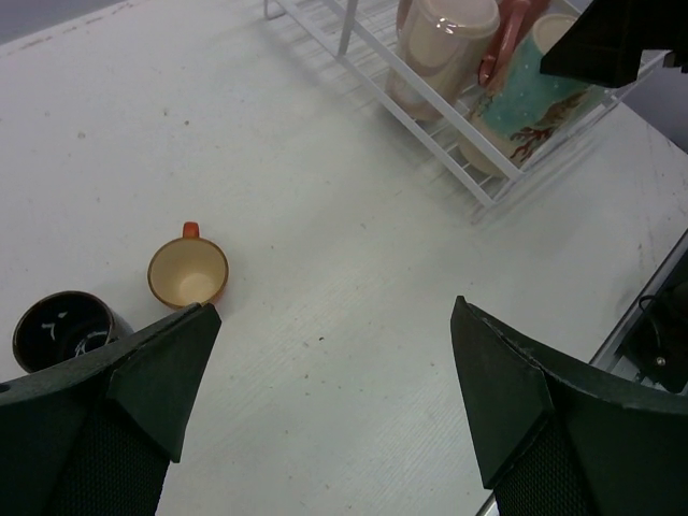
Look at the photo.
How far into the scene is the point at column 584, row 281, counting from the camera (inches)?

roughly 19.1 in

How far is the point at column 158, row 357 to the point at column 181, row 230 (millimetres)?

roughly 337 mm

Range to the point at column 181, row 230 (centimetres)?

roughly 42.1 cm

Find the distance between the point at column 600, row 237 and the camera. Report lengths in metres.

roughly 0.514 m

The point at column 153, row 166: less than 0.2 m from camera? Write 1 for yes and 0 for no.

0

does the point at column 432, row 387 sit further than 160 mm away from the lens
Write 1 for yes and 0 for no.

1

